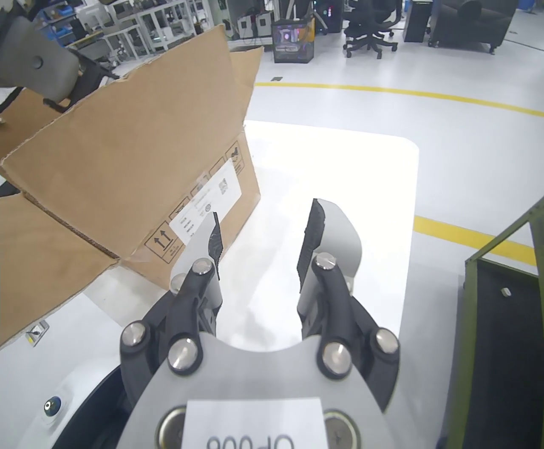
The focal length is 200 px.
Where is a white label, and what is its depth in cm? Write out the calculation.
Pixel: (210, 199)
Opposite edges: (179, 238), (237, 176)
Span in the image = √((237 - 179)² + (238 - 176)²) = 85 px
Real span ≈ 12.2 cm
Distance = focal length × real span / span in the image = 200 × 12.2 / 85 = 28.7 cm
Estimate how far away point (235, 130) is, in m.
0.270
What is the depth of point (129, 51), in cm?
393.8
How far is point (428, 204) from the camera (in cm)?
103.7
